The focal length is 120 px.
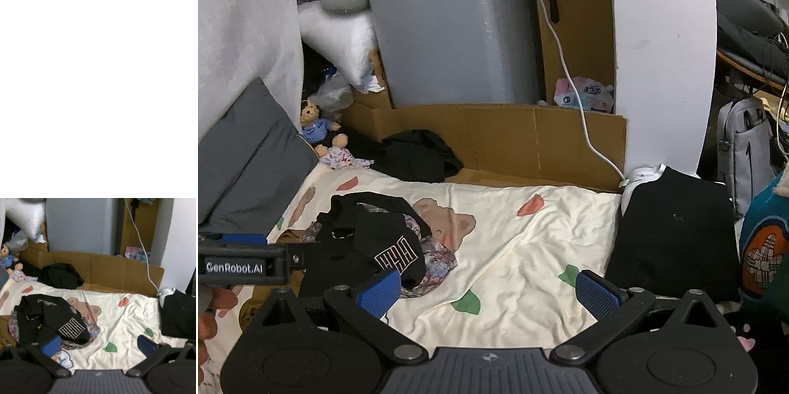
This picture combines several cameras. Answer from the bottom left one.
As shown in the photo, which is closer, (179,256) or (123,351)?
(123,351)

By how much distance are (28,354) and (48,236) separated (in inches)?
34.87

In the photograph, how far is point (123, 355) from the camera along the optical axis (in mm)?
440

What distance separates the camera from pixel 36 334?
17.60 inches

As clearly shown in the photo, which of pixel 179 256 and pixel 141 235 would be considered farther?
pixel 141 235

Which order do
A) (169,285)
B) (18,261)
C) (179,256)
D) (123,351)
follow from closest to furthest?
(123,351), (179,256), (169,285), (18,261)

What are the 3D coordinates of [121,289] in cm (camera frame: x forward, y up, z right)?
(80.1, 4.7, 15.7)

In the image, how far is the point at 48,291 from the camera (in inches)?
28.39

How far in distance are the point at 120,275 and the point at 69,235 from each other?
429 millimetres

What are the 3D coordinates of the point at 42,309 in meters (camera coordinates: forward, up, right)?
(0.515, -0.058, -0.256)

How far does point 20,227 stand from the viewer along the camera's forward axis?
660 mm

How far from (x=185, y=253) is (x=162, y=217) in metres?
0.287

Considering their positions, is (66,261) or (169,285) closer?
(169,285)

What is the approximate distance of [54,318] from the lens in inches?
19.18

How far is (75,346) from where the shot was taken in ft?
1.484

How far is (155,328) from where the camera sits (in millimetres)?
526

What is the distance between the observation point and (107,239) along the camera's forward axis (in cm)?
71.1

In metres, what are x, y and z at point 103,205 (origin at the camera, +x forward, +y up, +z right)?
(0.565, 0.534, 0.030)

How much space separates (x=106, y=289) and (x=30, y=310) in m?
0.494

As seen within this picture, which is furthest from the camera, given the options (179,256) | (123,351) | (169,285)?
(169,285)

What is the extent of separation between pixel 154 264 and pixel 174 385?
33.10 inches

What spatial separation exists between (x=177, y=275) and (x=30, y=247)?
40.59 inches

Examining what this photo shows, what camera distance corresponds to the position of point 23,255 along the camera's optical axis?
820 millimetres
